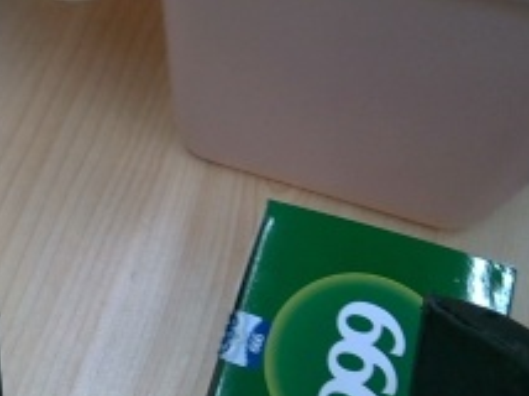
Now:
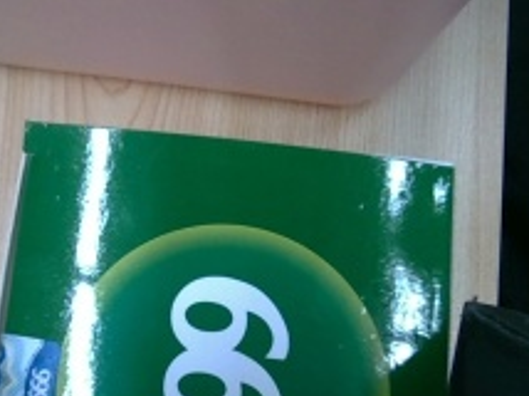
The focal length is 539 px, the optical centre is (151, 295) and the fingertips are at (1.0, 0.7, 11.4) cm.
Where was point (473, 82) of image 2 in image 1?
out of view
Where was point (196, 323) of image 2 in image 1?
[351, 326]
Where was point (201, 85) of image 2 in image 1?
[341, 197]
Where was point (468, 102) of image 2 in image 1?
out of view
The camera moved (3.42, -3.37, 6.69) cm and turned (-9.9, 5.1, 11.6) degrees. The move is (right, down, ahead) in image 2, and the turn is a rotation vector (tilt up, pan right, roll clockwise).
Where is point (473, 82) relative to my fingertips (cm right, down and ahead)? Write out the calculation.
Match in image 1: out of view, so can't triangulate
Depth: about 18.0 cm
Right of the camera: about 10.9 cm
Down from the camera: about -7.2 cm
From the fingertips = (right, down, depth) - fingertips = (10.9, -7.2, 18.0) - (1.0, 0.7, 11.4) = (9.9, -7.9, 6.6) cm
Would the fingertips close on that exact spot? no
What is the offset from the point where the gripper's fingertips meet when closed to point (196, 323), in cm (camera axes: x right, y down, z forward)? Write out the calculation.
Match in image 1: (351, 326)
Lens distortion: small
Corrected for the turn = (351, 326) rotated by (9.9, -5.1, -11.6) degrees = (293, 198)
Disparity in y = 198 - 323 = -125 px
Pixels from centre = 198 - 295 = -97 px
Depth = (focal length * move down - pixels from centre * move ahead) / disparity = (539 * (-3.37) - (-97) * 6.69) / (-125) = (-1816.43 - (-648.93)) / (-125) = -1167.5 / (-125) = 9.3 cm
Right of the camera = (x - centre x) * depth / focal length = (196 - 151) * 9.3 / 539 = 0.8 cm
Down from the camera = (y - centre y) * depth / focal length = (323 - 295) * 9.3 / 539 = 0.5 cm
From the fingertips = (right, down, depth) - fingertips = (0.8, 0.5, 9.3) - (1.0, 0.7, 11.4) = (-0.2, -0.2, -2.1) cm
Would the fingertips close on that exact spot? yes
